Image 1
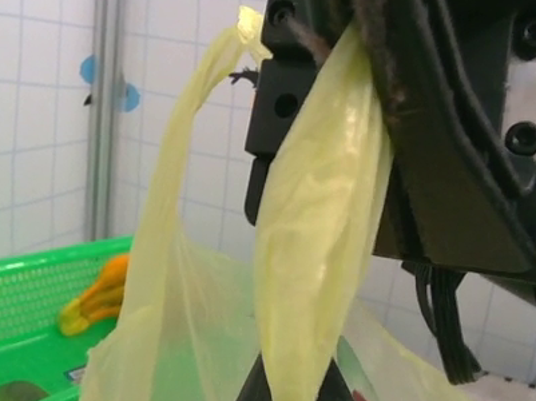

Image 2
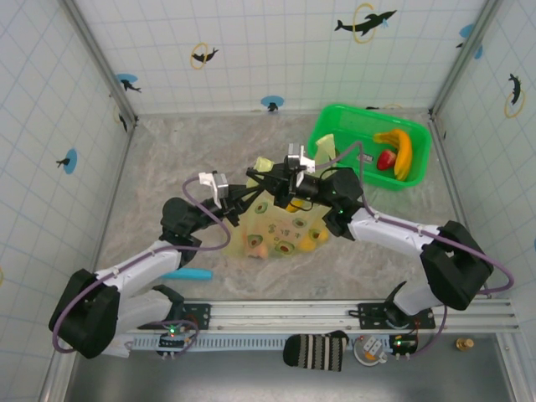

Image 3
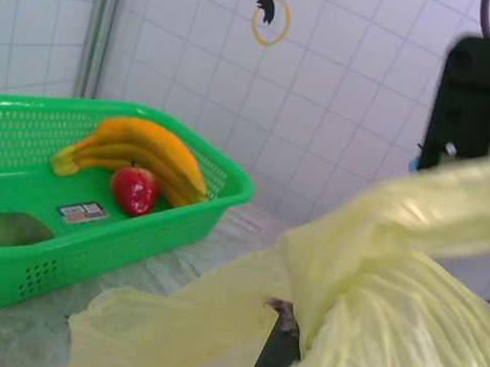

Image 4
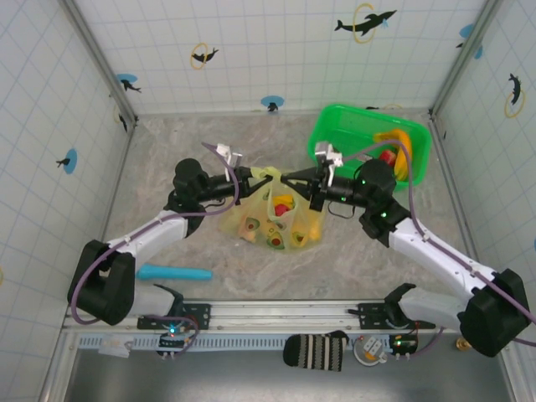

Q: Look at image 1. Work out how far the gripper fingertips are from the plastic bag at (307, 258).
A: Looks like 3.2 cm.
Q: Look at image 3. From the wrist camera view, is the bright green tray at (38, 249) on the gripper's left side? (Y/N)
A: Y.
